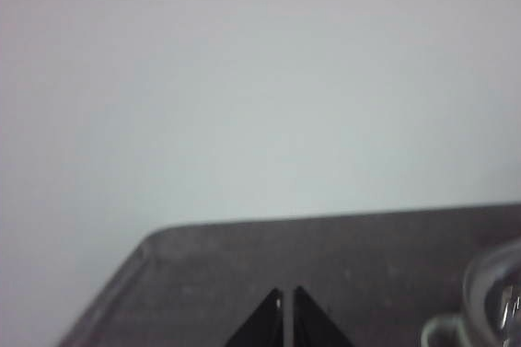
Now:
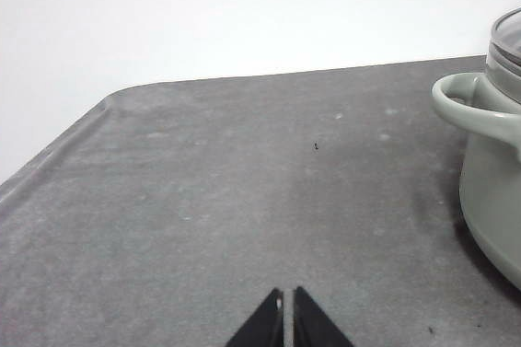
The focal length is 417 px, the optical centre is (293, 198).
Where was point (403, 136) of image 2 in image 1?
[404, 304]
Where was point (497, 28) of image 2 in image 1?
[468, 278]
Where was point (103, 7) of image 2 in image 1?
[147, 167]
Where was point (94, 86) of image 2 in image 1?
[132, 227]
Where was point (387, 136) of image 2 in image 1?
[390, 302]
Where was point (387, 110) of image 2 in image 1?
[390, 271]
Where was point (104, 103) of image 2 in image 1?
[143, 249]
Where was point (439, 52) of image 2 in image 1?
[433, 204]
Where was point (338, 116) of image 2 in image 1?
[346, 273]
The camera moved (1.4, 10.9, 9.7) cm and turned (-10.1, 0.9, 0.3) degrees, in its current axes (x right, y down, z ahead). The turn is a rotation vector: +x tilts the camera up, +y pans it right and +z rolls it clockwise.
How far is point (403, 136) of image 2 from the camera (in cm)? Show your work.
Same point in image 1: (404, 304)
Lens distortion: small
Corrected for the turn = (404, 304) rotated by (10.1, -0.9, -0.3) degrees = (394, 228)
Disparity in y = 228 - 136 = 92 px
Pixels from centre = 228 - 198 = 30 px
Depth = (focal length * move down - pixels from centre * move ahead) / disparity = (417 * 10.9 - 30 * 9.7) / 92 = (4545.3 - 291) / 92 = 4254.3 / 92 = 46.2 cm
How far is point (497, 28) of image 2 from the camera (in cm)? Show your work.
Same point in image 1: (468, 278)
Lens distortion: small
Corrected for the turn = (468, 278) rotated by (10.1, -0.9, -0.3) degrees = (458, 202)
Disparity in y = 202 - 28 = 174 px
Pixels from centre = 202 - 198 = 4 px
Depth = (focal length * move down - pixels from centre * move ahead) / disparity = (417 * 10.9 - 4 * 9.7) / 174 = (4545.3 - 38.8) / 174 = 4506.5 / 174 = 25.9 cm
